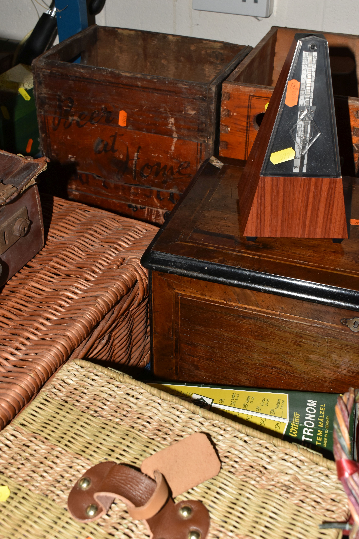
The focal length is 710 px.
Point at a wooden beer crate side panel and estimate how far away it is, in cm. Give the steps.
Pixel: (128, 97)
Endpoints: (36, 88), (212, 115)
Apparent size = √((212 − 36)² + (115 − 88)²) = 178 px
Actual size ≈ 32.0 cm
Distance from the camera = focal length × actual size ÷ apparent size = 710 × 32.0 ÷ 178 = 127.6 cm
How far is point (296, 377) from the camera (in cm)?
99.0
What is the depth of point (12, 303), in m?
0.956
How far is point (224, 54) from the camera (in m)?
1.488
